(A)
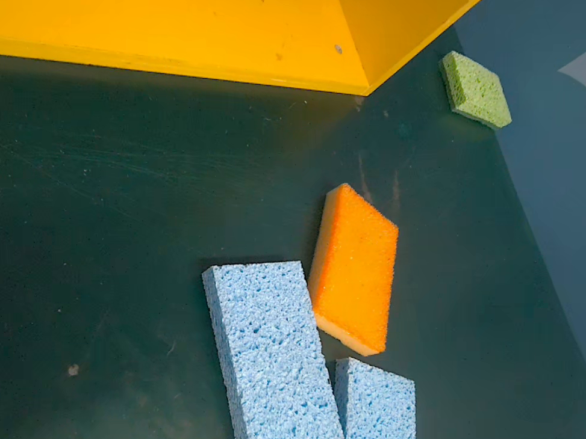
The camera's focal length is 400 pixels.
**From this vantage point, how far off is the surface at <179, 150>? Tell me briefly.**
About 28.1 centimeters from the camera.

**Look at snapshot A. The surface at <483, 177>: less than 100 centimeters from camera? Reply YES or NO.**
YES

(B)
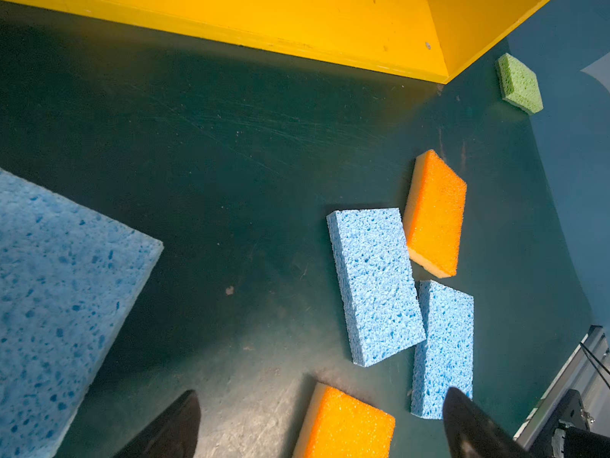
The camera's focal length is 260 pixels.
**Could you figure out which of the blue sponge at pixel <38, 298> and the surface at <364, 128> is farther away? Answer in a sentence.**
I'd go with the surface at <364, 128>.

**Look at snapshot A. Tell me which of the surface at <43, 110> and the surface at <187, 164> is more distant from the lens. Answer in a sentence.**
It would be the surface at <187, 164>.

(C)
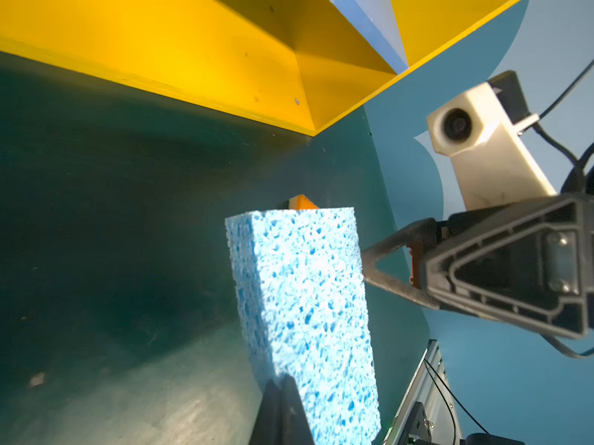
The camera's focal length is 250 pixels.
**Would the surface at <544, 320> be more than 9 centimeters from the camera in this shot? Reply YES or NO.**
YES

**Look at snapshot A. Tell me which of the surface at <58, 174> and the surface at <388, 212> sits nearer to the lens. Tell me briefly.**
the surface at <58, 174>

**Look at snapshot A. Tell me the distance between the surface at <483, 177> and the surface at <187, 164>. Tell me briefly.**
~43.0 centimeters

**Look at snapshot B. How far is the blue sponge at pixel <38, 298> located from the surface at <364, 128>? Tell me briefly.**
Roughly 26.4 centimeters.

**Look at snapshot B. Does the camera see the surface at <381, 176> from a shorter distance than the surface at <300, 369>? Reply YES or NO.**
NO

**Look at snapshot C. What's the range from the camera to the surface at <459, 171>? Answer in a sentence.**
Its depth is about 18.0 centimeters.

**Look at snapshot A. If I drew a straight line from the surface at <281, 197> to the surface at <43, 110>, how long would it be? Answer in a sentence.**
It comes to 17.6 centimeters.

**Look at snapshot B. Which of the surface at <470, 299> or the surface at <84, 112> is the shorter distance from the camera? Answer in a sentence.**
I'd say the surface at <84, 112>.

